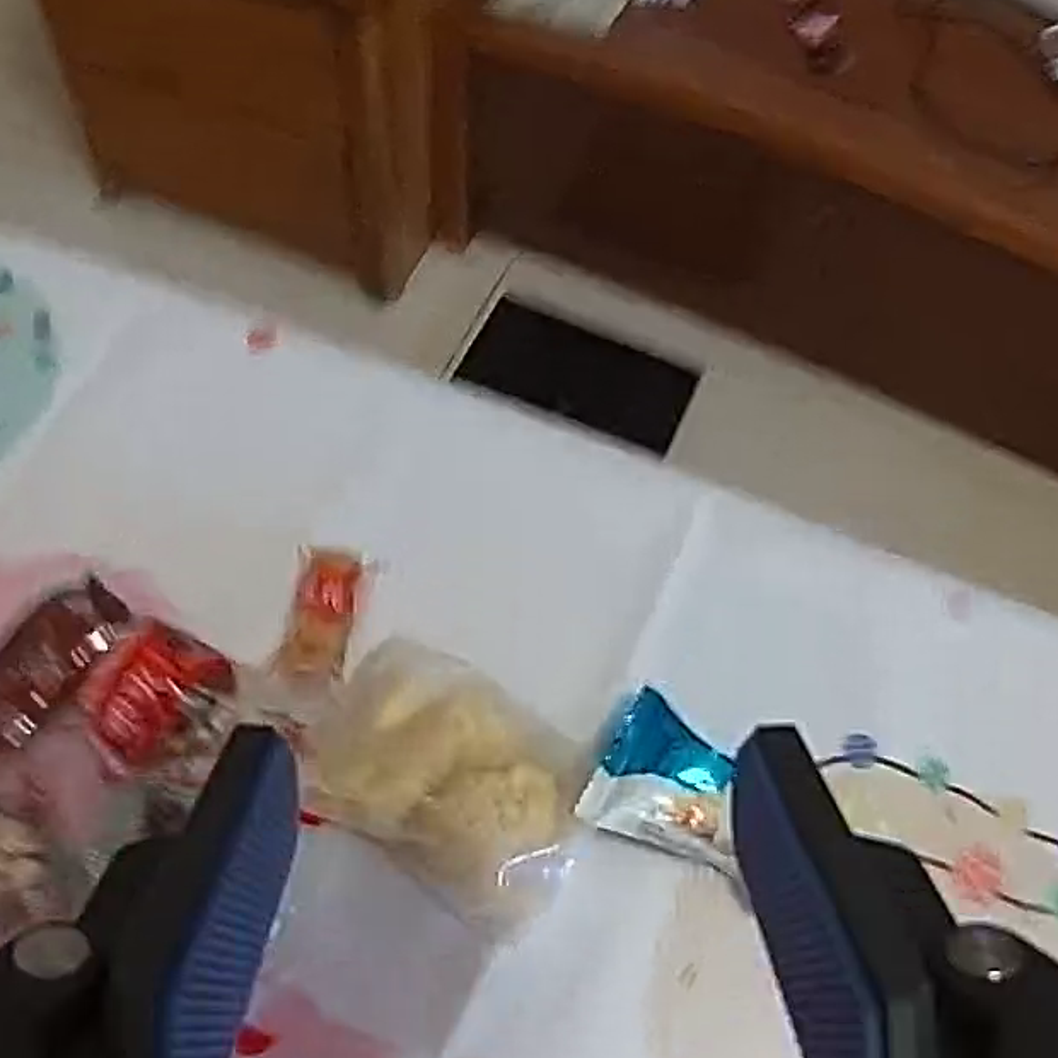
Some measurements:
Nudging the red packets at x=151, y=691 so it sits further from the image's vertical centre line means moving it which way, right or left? left
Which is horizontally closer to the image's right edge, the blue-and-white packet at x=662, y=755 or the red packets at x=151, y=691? the blue-and-white packet
